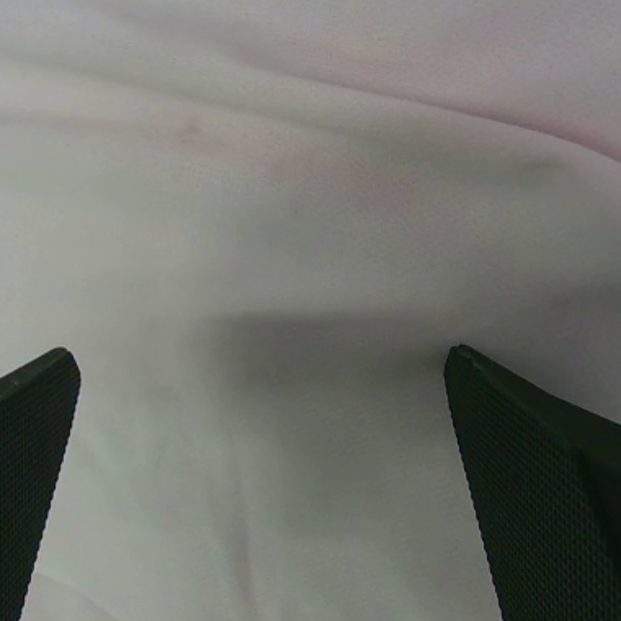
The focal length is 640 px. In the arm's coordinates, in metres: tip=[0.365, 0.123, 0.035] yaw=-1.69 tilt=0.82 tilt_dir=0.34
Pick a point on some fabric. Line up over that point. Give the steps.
Fabric: at (255, 144)
Going straight down, the gripper lands at: (295, 341)
Offset right in the picture ~ -0.009 m
Offset up in the picture ~ 0.050 m
Picture right, in the arm's axes = (cos(yaw), sin(yaw)) = (cos(-1.69), sin(-1.69)) = (-0.119, -0.993)
Picture up, in the arm's axes = (-sin(yaw), cos(yaw)) = (0.993, -0.119)
Move = offset right * picture right + offset up * picture up = -0.009 * (-0.119, -0.993) + 0.050 * (0.993, -0.119) = (0.051, 0.003) m
Target = tip + move = (0.365, 0.123) + (0.051, 0.003) = (0.416, 0.126) m
Length of the move = sqrt(0.051**2 + 0.003**2) = 0.051 m
Lined up before the move (within 0.02 m)? 0.051 >= 0.02, so no
